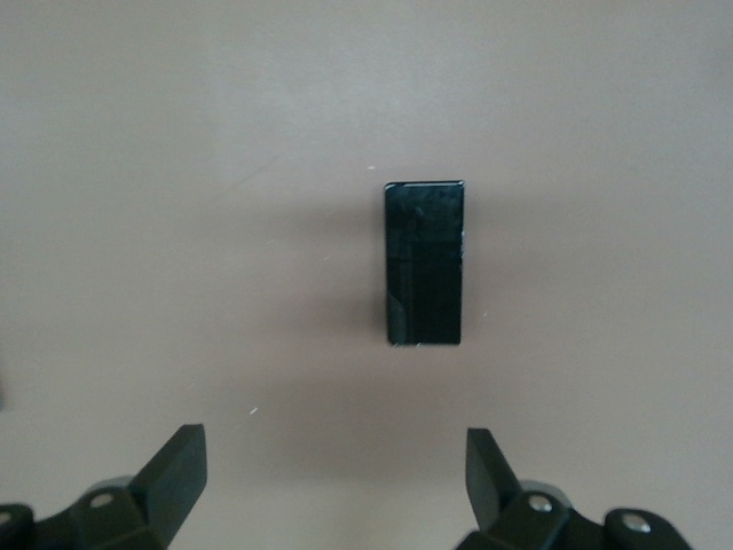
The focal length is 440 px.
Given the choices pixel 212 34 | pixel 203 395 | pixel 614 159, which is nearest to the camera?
pixel 212 34

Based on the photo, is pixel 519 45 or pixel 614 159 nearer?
pixel 519 45

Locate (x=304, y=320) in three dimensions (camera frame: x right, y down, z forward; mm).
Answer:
(-64, 43, 435)

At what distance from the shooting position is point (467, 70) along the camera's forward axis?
372 millimetres

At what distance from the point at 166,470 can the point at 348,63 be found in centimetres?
34.3

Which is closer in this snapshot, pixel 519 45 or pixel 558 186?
pixel 519 45

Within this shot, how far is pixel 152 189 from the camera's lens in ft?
1.32

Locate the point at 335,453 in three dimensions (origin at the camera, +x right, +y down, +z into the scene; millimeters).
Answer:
(-37, 190, 476)

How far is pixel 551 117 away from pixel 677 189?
0.14 metres

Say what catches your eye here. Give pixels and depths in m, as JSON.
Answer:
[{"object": "phone", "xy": [424, 261], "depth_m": 0.404}]

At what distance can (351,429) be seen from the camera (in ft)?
1.54

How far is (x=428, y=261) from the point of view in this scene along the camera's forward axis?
40.4cm

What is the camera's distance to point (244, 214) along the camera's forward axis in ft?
1.33

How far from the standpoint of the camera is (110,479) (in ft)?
1.60

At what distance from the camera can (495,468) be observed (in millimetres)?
120

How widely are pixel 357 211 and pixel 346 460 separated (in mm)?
269

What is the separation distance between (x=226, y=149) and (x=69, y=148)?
141 mm

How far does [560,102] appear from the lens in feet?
1.24
